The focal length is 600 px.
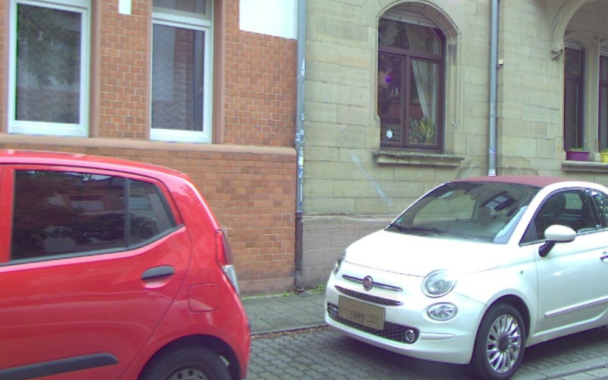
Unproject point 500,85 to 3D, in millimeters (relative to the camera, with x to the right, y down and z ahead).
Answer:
(3007, -1548, 9217)

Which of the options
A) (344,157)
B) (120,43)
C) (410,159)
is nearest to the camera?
(120,43)

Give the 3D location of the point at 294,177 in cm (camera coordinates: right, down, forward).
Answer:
(-12, -15, 739)

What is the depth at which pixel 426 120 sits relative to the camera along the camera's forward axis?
937 cm

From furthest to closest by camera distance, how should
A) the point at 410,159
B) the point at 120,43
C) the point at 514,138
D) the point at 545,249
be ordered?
the point at 514,138 → the point at 410,159 → the point at 120,43 → the point at 545,249

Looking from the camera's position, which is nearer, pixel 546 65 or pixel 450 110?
pixel 450 110

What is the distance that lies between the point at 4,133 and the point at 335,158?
391 centimetres

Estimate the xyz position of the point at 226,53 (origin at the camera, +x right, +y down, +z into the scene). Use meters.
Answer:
(-0.91, -1.54, 6.96)

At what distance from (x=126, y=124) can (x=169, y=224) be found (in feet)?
11.1

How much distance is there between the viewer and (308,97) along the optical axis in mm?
7531

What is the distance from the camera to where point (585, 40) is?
1051 centimetres

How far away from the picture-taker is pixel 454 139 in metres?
8.93

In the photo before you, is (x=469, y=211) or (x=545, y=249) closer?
(x=545, y=249)

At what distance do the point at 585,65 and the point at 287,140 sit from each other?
6.20 meters

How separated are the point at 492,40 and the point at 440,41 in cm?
82

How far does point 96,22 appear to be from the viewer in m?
6.18

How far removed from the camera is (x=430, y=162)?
28.7ft

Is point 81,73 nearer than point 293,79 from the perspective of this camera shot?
Yes

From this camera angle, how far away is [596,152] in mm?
10653

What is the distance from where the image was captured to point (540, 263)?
480 cm

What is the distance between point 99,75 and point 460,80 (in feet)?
17.4

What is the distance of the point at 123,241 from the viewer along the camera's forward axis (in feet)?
10.4

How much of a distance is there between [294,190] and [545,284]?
3337 mm
